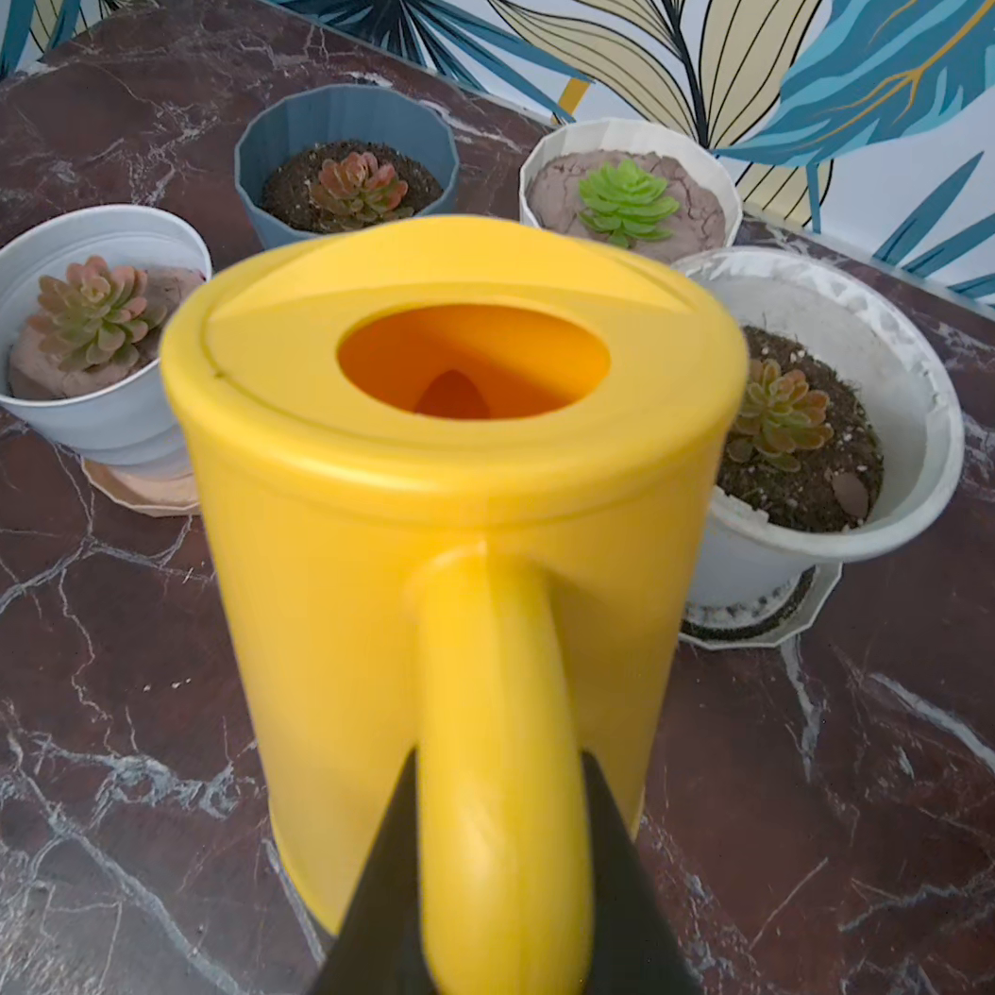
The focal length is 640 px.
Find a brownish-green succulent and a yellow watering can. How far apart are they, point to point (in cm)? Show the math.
Brownish-green succulent: pixel (780, 422), depth ≈ 32.6 cm
Yellow watering can: pixel (453, 347), depth ≈ 11.9 cm
Offset in the image plane ≈ 15.2 cm
Depth offset = 32.6 - 11.9 = 20.7 cm
Distance = √(offset in the image plane² + depth offset²) = √(15.2² + 20.7²) = 25.7 cm
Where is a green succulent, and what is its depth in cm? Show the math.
Pixel: (623, 194)
Opposite edges: (584, 179), (659, 224)
Span in pixels = √((659 - 584)² + (224 - 179)²) = 87 px
Actual span ≈ 5.3 cm
Depth = focal length · actual span / span in pixels = 640 · 5.3 / 87 = 39.0 cm
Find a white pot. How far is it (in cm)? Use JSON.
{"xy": [119, 426], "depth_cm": 33.2}
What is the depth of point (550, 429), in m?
0.079
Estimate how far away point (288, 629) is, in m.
0.088
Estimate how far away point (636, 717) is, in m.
0.107
